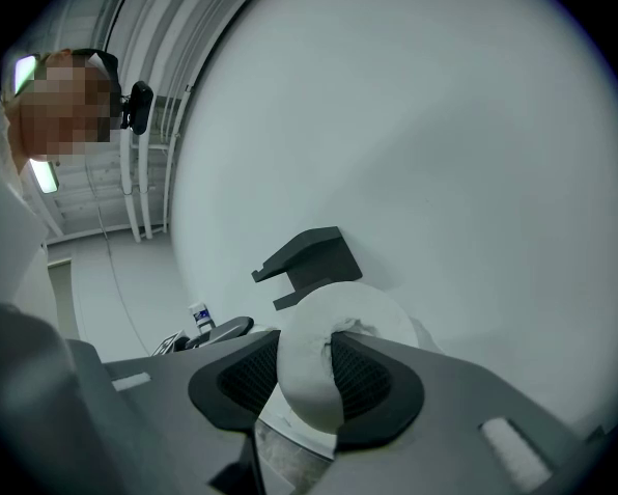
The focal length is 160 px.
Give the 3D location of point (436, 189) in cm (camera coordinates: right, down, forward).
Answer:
(15.8, -7.3, 15.8)

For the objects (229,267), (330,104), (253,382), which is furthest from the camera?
(229,267)

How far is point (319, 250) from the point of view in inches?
11.24

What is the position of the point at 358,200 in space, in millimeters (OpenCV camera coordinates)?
(75, -71, 227)

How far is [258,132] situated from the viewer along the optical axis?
0.32m

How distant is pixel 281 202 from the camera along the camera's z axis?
0.32 m

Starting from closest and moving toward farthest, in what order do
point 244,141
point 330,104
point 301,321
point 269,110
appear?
point 301,321 → point 330,104 → point 269,110 → point 244,141

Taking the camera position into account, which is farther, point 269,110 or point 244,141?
point 244,141

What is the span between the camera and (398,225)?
198 millimetres

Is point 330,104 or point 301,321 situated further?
point 330,104

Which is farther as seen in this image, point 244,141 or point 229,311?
point 229,311

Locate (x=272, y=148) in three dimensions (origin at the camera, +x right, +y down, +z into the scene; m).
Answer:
(-0.080, -0.218, 0.308)

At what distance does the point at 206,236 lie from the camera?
0.65m

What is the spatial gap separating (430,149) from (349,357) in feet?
0.77

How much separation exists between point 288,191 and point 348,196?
12.9 cm

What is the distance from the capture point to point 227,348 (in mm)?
69

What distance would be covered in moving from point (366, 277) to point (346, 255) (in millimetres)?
48

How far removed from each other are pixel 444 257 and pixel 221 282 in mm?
750

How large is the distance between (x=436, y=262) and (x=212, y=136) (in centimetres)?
79.9

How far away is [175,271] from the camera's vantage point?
155.9 centimetres

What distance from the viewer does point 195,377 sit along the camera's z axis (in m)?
0.04

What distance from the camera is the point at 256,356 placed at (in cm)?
7.1
